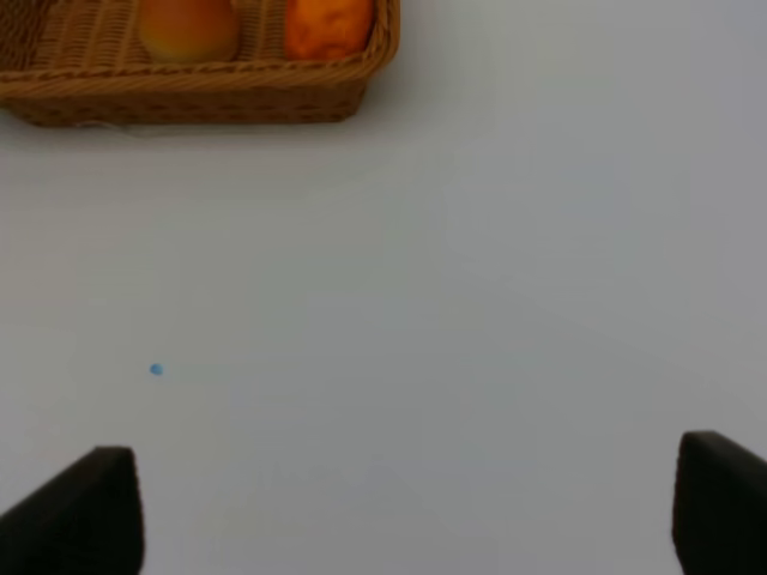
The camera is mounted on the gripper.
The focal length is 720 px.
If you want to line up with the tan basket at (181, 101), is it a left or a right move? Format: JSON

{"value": "left"}

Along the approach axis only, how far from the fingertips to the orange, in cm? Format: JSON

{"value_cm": 37.3}

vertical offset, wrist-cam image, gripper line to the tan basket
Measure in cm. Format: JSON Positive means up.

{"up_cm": 1.1}

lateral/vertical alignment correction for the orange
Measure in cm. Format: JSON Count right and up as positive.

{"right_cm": -3.7, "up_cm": 5.4}

